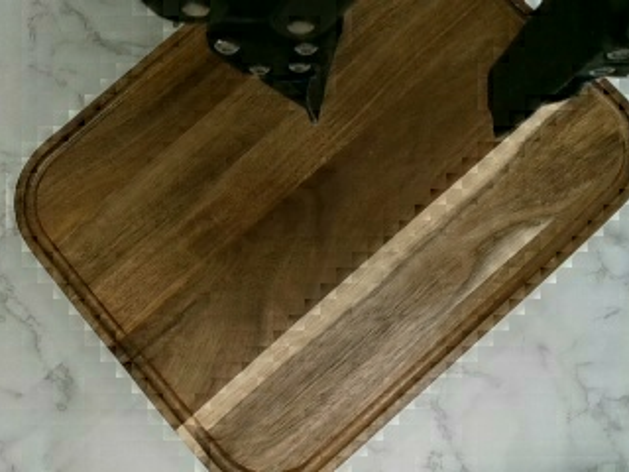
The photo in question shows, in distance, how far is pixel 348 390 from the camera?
416mm

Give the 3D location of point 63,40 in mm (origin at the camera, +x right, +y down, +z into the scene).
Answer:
(-195, -152, 465)

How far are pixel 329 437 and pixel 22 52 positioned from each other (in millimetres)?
370

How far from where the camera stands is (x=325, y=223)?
0.43 metres

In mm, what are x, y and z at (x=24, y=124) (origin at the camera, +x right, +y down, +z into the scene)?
(-221, -85, 456)

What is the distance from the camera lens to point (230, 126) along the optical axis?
0.44 metres

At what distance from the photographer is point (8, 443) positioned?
0.43 metres

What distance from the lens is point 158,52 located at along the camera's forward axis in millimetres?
455

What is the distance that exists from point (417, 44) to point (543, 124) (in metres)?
0.11

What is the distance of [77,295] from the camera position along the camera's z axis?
1.402 ft

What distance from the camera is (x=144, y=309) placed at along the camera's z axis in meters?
0.42

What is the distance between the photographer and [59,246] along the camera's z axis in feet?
1.42

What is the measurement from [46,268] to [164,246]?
0.09 metres

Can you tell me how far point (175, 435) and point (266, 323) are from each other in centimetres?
10.1

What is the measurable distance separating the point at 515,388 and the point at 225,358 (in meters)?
0.20

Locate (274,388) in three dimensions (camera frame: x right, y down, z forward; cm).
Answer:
(-2.8, 10.4, 41.5)

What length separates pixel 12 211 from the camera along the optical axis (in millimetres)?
446

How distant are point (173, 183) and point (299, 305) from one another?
12.8 cm
